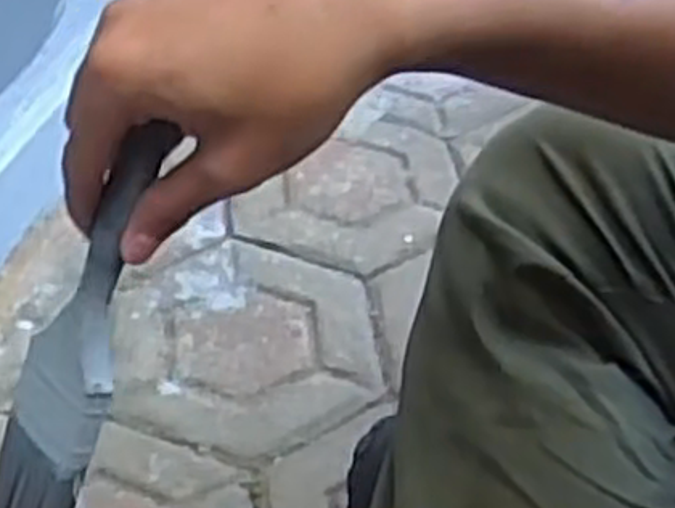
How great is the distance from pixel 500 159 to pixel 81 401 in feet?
0.910

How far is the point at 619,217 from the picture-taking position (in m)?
0.577

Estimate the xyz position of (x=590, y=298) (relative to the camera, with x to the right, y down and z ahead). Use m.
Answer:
(0.122, 0.021, 0.557)

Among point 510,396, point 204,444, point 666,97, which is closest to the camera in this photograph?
point 666,97

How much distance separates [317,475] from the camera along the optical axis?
736 mm

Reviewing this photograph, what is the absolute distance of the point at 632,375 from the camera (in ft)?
1.805

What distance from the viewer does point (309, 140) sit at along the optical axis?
41.5 centimetres

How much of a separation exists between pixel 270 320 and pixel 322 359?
0.053 meters

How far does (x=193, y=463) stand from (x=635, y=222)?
330 millimetres

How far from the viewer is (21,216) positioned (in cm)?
88.2

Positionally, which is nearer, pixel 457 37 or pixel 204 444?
pixel 457 37

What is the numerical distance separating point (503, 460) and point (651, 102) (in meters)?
0.174

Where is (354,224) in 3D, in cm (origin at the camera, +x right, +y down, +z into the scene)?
(1.3, -2.4, 91.2)

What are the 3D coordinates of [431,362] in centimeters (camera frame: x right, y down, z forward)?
(4.8, 5.5, 58.1)

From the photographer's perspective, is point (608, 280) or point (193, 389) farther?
point (193, 389)

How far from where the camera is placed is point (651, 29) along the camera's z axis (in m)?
0.439

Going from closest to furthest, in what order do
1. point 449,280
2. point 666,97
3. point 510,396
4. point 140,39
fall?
point 140,39 → point 666,97 → point 510,396 → point 449,280

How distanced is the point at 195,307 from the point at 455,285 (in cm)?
29.5

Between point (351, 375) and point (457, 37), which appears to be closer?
point (457, 37)

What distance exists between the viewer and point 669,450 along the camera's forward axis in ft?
1.798

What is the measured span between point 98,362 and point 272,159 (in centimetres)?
11.7

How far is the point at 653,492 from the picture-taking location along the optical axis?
1.742 feet

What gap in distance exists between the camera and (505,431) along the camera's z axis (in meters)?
0.527
